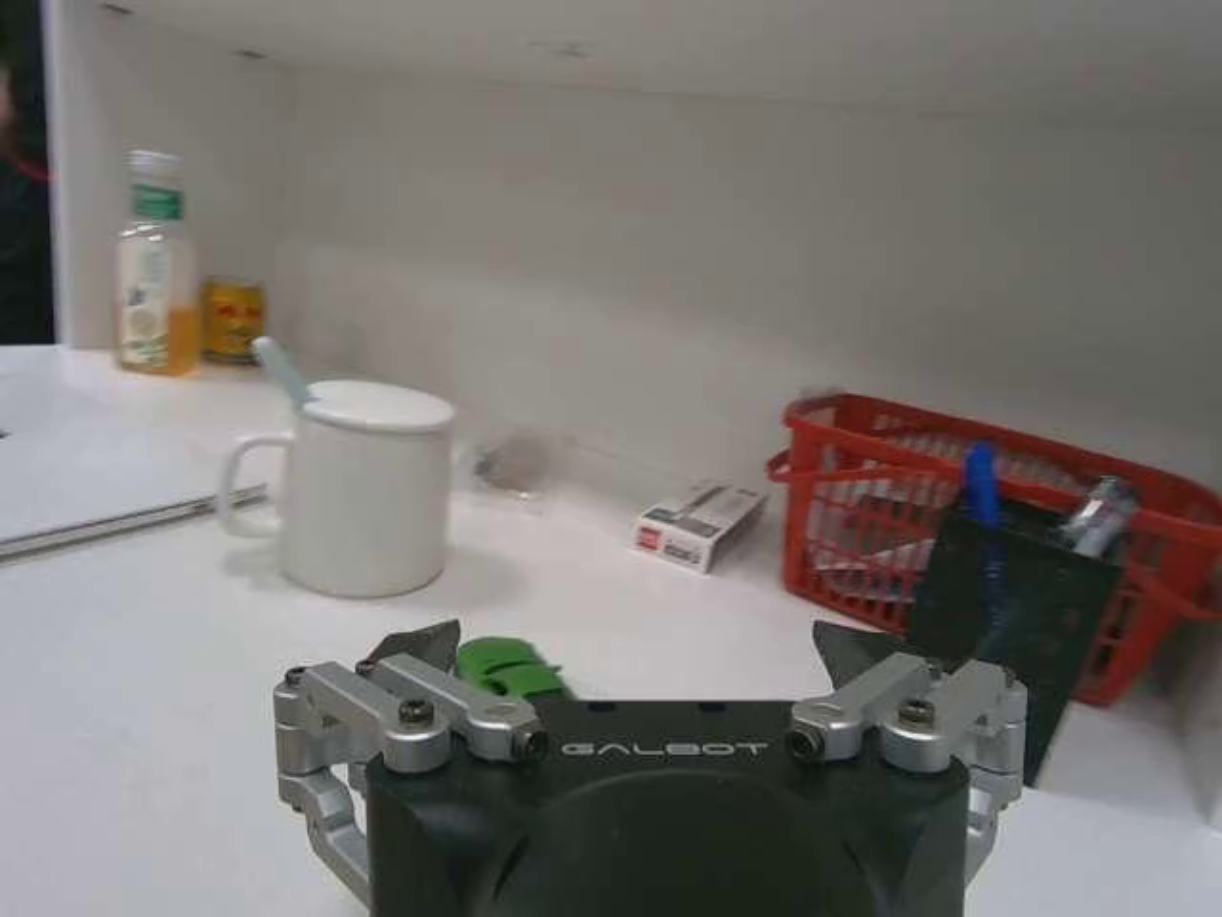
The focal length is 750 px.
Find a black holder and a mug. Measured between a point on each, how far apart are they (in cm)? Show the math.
Black holder: pixel (1011, 602), depth ≈ 32.2 cm
Mug: pixel (359, 488), depth ≈ 36.9 cm
Offset in the image plane ≈ 30.1 cm
Depth offset = 36.9 − 32.2 = 4.7 cm
Total distance = √(offset in the image plane² + depth offset²) = √(30.1² + 4.7²) = 30.5 cm
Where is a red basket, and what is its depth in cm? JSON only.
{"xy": [898, 537], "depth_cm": 43.4}
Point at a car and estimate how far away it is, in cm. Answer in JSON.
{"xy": [506, 669], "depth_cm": 31.3}
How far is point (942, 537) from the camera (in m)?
0.335
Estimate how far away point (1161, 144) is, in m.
0.478
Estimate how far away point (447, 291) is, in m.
0.798
